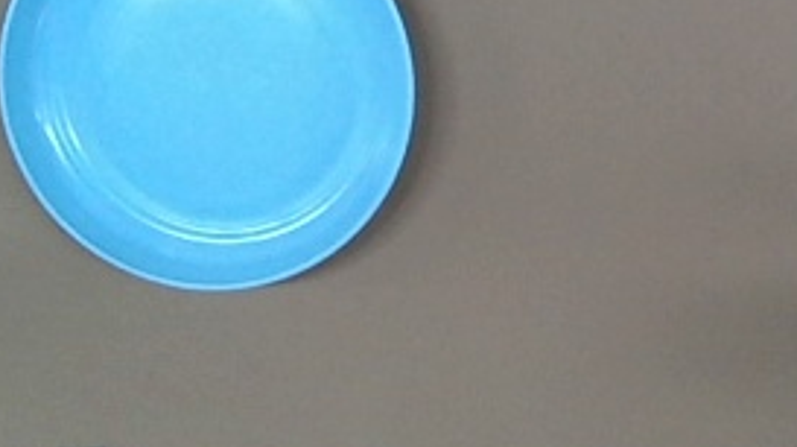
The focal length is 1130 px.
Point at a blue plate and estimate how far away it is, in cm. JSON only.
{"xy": [208, 54], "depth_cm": 54.9}
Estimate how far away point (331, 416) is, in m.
0.581
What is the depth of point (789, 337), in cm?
57.0
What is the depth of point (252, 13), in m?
0.546
